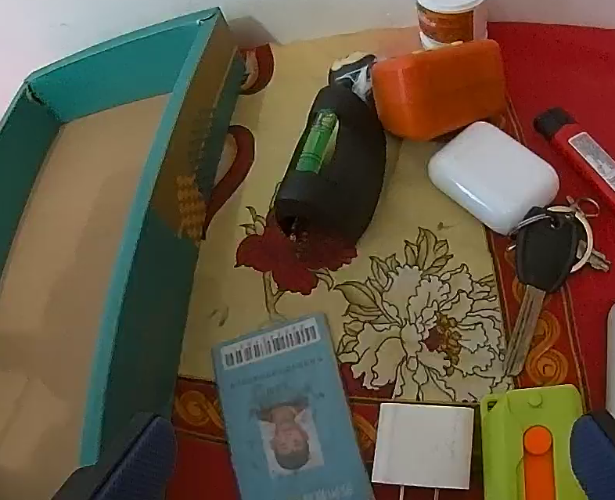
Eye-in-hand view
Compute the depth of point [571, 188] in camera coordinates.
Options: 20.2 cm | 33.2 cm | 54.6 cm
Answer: 20.2 cm
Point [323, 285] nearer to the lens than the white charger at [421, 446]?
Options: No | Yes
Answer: No
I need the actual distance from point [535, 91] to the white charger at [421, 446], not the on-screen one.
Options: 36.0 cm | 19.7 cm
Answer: 19.7 cm
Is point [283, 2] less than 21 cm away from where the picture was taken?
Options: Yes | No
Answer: No
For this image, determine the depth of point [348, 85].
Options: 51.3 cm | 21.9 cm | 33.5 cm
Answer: 21.9 cm
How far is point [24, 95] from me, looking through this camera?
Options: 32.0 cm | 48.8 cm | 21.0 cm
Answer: 32.0 cm
